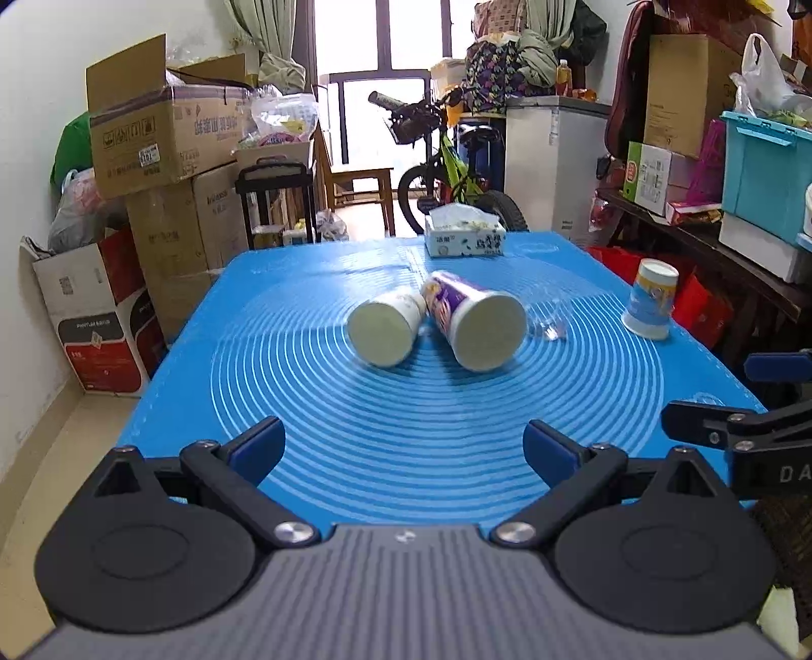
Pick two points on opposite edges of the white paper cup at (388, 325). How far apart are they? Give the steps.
True size: about 6.8 cm
Opposite edges: (376, 297), (403, 360)
Apparent size = sqrt((403 - 376)^2 + (360 - 297)^2) = 69 px
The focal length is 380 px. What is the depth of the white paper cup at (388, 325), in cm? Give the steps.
Depth = focal length * true size / apparent size = 380 * 6.8 / 69 = 37.4 cm
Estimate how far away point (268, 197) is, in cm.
125.8
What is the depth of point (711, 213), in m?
0.790
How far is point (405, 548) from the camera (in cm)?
5.6
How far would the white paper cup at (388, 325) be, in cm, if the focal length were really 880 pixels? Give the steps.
Depth = focal length * true size / apparent size = 880 * 6.8 / 69 = 86.7 cm
